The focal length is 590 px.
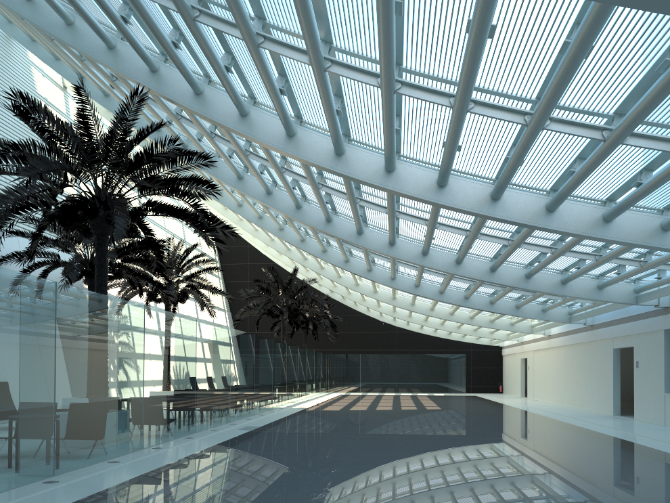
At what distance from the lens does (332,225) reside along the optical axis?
1709cm

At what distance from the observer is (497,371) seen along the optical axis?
39.6 metres

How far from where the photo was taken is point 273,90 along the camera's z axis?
9.51m

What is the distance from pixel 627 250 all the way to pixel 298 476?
8035 mm

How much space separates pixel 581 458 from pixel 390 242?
325 inches

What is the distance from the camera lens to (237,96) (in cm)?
1068

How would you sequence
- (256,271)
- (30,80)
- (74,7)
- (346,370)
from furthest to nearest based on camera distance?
(256,271) > (346,370) > (30,80) > (74,7)

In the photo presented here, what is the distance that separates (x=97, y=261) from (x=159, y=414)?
3.21m

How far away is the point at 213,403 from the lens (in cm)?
1452

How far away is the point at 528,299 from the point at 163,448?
1378cm

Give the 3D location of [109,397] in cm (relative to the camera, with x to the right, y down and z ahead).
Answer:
(-365, 233, 927)

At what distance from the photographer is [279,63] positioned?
9476mm

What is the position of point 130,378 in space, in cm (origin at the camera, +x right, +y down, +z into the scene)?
(-357, 220, 1009)

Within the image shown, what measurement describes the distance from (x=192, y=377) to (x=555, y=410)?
1475 centimetres

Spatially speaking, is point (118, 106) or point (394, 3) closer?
point (394, 3)

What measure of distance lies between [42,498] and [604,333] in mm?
18958

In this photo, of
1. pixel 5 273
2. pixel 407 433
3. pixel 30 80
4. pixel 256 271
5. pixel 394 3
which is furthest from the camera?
pixel 256 271

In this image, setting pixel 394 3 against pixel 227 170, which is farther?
pixel 227 170

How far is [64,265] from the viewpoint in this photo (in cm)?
1737

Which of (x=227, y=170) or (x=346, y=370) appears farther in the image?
(x=346, y=370)

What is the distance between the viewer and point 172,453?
33.0ft

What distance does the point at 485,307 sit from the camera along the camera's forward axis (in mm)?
22146

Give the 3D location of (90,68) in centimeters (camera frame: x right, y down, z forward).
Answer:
(-613, -450, 1592)
